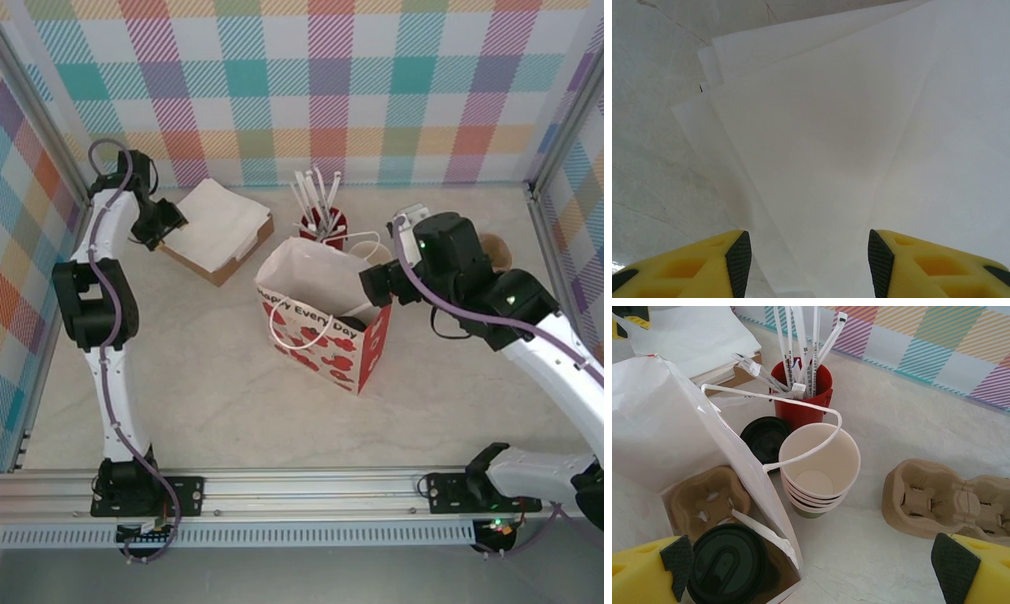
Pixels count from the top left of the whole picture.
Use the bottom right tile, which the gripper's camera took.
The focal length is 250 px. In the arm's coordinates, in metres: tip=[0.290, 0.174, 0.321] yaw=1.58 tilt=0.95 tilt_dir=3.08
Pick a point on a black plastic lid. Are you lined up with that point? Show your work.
Black plastic lid: at (727, 567)
Going straight down, the gripper lands at: (792, 575)
Error right in the picture ~ -0.071 m
Error up in the picture ~ 0.004 m
Picture right, in the arm's axes = (cos(yaw), sin(yaw)) = (cos(1.58), sin(1.58)) = (-0.009, 1.000)
Picture up, in the arm's axes = (-sin(yaw), cos(yaw)) = (-1.000, -0.009)
Move = error right * picture right + error up * picture up = -0.071 * (-0.009, 1.000) + 0.004 * (-1.000, -0.009) = (-0.003, -0.071) m
Target = tip + move = (0.290, 0.174) + (-0.003, -0.071) = (0.287, 0.103) m
Length of the move = sqrt((-0.003)**2 + (-0.071)**2) = 0.071 m
Lined up (within 0.02 m)? 0.071 >= 0.02, so no
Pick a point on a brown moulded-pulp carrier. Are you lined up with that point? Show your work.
Brown moulded-pulp carrier: at (705, 497)
Going straight down, the gripper lands at: (792, 575)
Error right in the picture ~ -0.145 m
Error up in the picture ~ 0.114 m
Picture right, in the arm's axes = (cos(yaw), sin(yaw)) = (cos(1.58), sin(1.58)) = (-0.009, 1.000)
Picture up, in the arm's axes = (-sin(yaw), cos(yaw)) = (-1.000, -0.009)
Move = error right * picture right + error up * picture up = -0.145 * (-0.009, 1.000) + 0.114 * (-1.000, -0.009) = (-0.113, -0.146) m
Target = tip + move = (0.290, 0.174) + (-0.113, -0.146) = (0.177, 0.028) m
Length of the move = sqrt((-0.113)**2 + (-0.146)**2) = 0.185 m
Lined up (within 0.02 m)? 0.185 >= 0.02, so no
